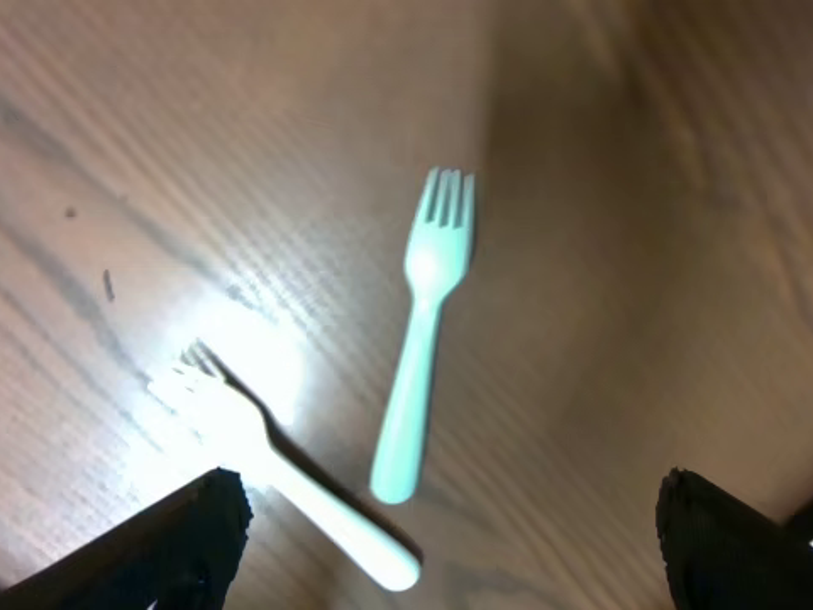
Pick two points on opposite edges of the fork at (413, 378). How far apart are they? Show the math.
Actual size ≈ 16.0 cm
Opposite edges: (389, 501), (455, 171)
Size in the image = sqrt((455 - 389)^2 + (501 - 171)^2) = 337 px
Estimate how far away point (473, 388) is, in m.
0.26
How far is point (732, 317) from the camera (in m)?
0.26
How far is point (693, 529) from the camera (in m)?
0.08
